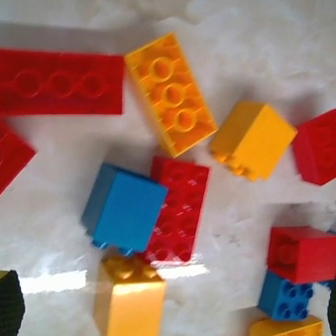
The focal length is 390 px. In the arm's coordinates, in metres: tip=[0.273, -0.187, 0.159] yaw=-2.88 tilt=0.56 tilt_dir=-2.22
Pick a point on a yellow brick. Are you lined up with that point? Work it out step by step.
Yellow brick: at (129, 300)
Where the gripper would land: (63, 180)
Error right in the image ≈ 0.028 m
Error up in the image ≈ -0.065 m
Image right, in the arm's axes = (cos(yaw), sin(yaw)) = (cos(-2.88), sin(-2.88)) = (-0.966, -0.259)
Image up, in the arm's axes = (-sin(yaw), cos(yaw)) = (0.259, -0.966)
Move = error right · image right + error up · image up = 0.028 · (-0.966, -0.259) + (-0.065) · (0.259, -0.966) = (-0.044, 0.056) m
Target = tip + move = (0.273, -0.187) + (-0.044, 0.056) = (0.229, -0.131) m
Length of the move = √((-0.044)² + 0.056²) = 0.071 m
Lined up (within 0.02 m)? 0.071 ≥ 0.02, so no
